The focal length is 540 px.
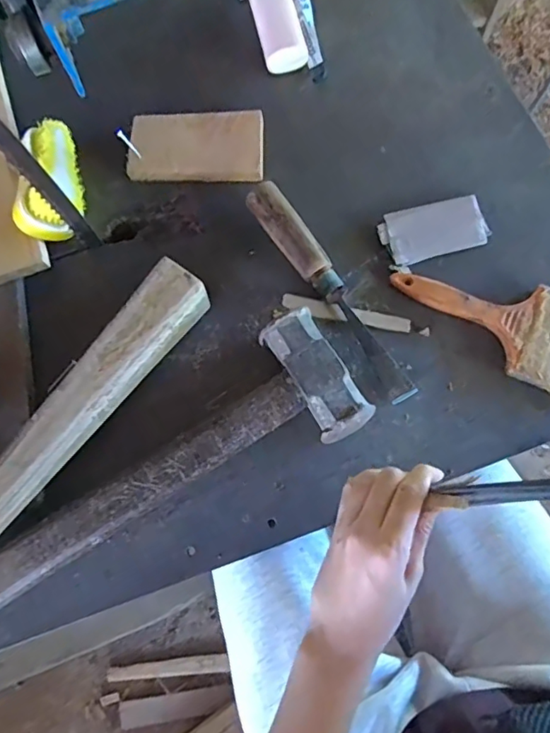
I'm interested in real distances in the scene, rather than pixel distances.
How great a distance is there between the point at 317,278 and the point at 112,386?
203 mm

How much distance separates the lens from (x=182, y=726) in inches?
41.08

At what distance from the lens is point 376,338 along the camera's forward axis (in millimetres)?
476

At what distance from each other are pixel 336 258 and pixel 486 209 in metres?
0.154

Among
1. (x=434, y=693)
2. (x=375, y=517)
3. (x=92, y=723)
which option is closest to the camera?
(x=375, y=517)

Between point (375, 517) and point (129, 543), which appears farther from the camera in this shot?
point (129, 543)

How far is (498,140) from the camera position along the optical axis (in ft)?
1.761

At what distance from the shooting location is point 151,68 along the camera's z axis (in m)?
0.585

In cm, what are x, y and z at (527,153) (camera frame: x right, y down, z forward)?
(24.8, -21.0, 53.0)

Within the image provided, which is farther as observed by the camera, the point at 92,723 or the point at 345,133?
the point at 92,723

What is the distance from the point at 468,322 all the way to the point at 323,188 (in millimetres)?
193

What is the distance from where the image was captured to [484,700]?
0.382 meters

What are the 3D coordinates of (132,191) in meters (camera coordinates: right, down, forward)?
(-0.144, -0.177, 0.542)

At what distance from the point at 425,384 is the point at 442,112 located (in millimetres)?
288

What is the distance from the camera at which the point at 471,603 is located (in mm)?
433

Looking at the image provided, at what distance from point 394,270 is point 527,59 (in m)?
1.451

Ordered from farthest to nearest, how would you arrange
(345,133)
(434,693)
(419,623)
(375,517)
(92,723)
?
(92,723)
(345,133)
(419,623)
(434,693)
(375,517)

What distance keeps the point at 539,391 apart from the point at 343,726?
0.299 m

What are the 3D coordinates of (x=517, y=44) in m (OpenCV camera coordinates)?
(0.699, -0.928, 1.550)

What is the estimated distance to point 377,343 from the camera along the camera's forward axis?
47.3cm

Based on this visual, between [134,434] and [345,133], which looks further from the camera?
[345,133]

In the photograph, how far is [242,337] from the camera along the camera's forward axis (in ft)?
1.596

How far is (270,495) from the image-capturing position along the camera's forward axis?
17.55 inches
